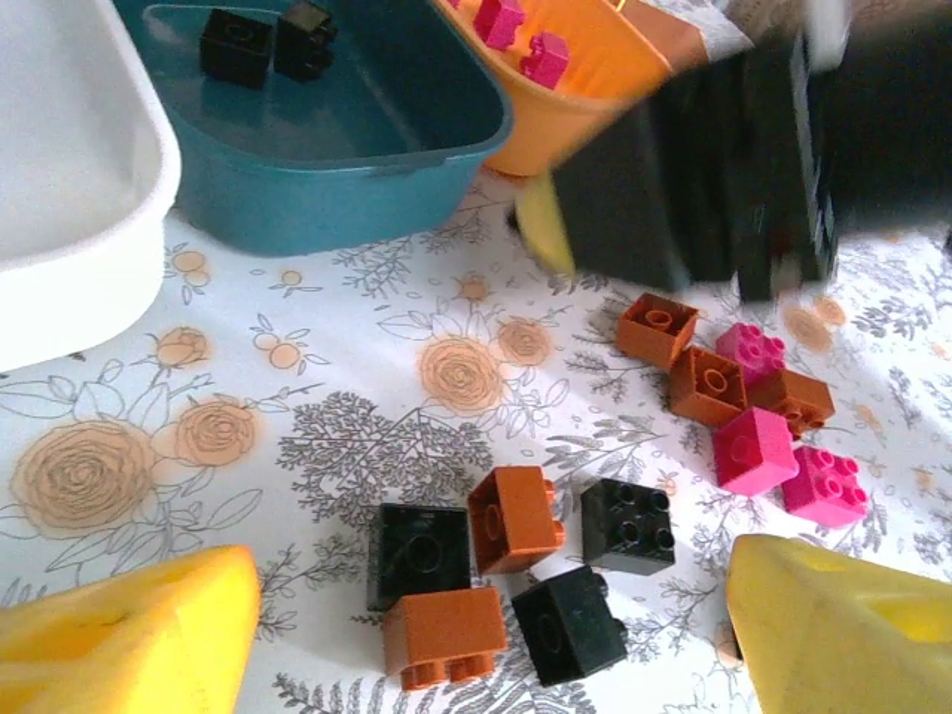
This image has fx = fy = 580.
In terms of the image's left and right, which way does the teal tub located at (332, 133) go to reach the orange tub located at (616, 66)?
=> right
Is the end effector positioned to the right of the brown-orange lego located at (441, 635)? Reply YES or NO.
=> YES.
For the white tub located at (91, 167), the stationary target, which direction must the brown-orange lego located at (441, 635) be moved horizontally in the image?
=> left
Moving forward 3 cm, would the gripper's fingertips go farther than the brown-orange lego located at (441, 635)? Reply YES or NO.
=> NO.
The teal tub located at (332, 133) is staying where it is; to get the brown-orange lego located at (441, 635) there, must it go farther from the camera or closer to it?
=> farther
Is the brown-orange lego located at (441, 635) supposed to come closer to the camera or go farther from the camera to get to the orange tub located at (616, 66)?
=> farther
